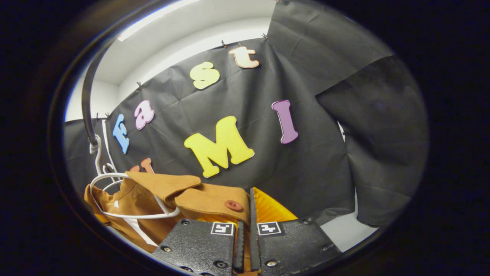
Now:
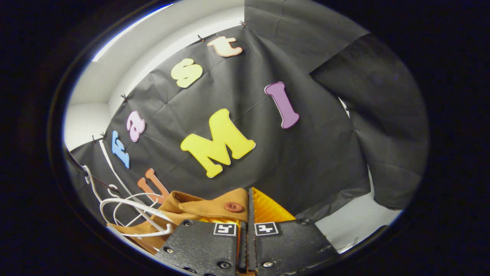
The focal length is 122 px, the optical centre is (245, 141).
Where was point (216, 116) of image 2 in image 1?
[223, 121]
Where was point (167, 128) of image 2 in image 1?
[175, 124]
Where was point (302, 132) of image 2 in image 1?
[299, 150]
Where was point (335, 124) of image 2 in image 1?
[330, 145]
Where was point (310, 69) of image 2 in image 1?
[316, 92]
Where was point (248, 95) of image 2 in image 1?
[256, 108]
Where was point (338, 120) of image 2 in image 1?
[333, 143]
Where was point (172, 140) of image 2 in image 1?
[176, 135]
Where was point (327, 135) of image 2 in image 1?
[321, 154]
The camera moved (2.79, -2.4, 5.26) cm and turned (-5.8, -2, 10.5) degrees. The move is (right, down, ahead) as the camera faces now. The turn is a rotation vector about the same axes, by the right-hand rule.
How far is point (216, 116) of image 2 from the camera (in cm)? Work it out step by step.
In image 1: (223, 121)
Lens distortion: small
Corrected for the turn = (223, 121) rotated by (5.8, 2, -10.5) degrees = (222, 112)
Shift in x = 222 − 216 = 6 px, too small to triangulate
Depth ≈ 66.0 cm
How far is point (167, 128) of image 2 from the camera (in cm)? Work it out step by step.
In image 1: (175, 124)
Lens distortion: too large to triangulate
Depth ≈ 64.2 cm
